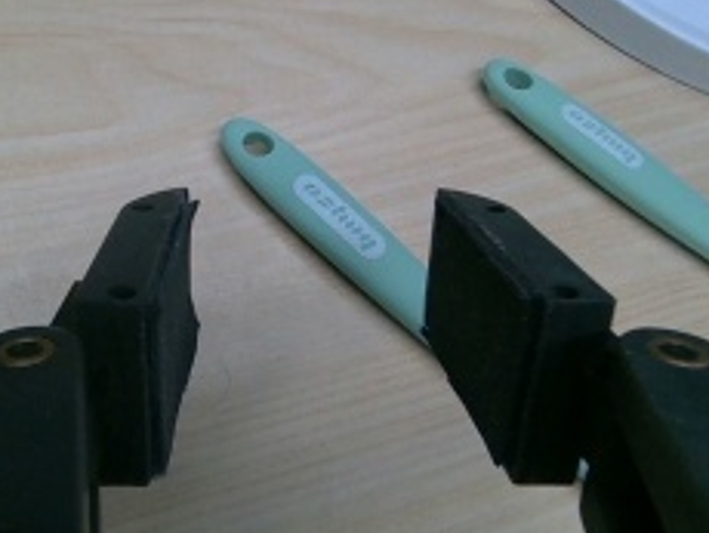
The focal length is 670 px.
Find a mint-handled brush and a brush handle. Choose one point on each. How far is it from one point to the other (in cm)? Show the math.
Mint-handled brush: pixel (577, 134), depth ~ 17.2 cm
Brush handle: pixel (303, 192), depth ~ 14.6 cm
Difference in the image plane ~ 7.4 cm
Depth difference = 17.2 - 14.6 = 2.6 cm
Total distance = sqrt(difference in the image plane**2 + depth difference**2) = sqrt(7.4**2 + 2.6**2) = 7.8 cm
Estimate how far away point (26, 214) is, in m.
0.138
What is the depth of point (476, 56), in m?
0.189
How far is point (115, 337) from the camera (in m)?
0.077
